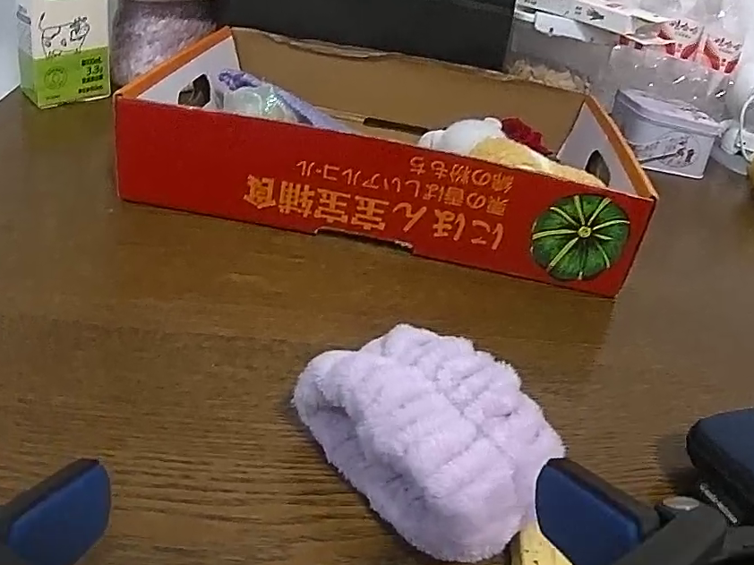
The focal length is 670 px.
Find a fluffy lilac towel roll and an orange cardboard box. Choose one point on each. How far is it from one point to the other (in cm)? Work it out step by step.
Fluffy lilac towel roll: pixel (428, 423), depth ~ 20.7 cm
Orange cardboard box: pixel (373, 185), depth ~ 37.3 cm
Difference across the image ~ 10.4 cm
Depth difference = 37.3 - 20.7 = 16.6 cm
Distance = sqrt(difference across the image**2 + depth difference**2) = sqrt(10.4**2 + 16.6**2) = 19.6 cm
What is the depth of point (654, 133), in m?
0.583
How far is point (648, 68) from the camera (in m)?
0.631
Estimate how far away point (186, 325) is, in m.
0.318
